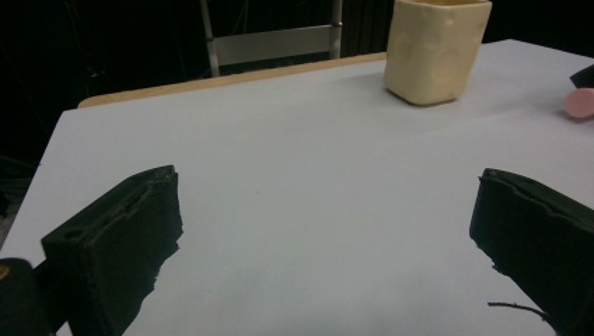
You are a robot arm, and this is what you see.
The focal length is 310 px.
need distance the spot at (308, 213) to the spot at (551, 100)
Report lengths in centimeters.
37.1 cm

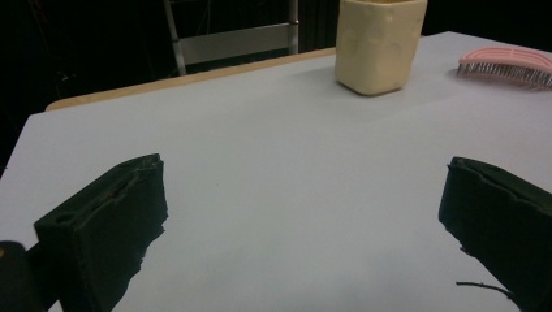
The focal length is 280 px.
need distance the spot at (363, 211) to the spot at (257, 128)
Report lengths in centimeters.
15.5 cm

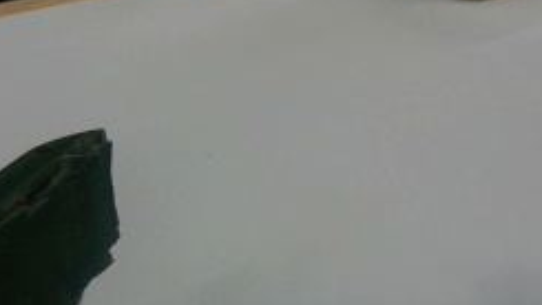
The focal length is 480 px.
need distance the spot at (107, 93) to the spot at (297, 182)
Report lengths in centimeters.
14.0 cm

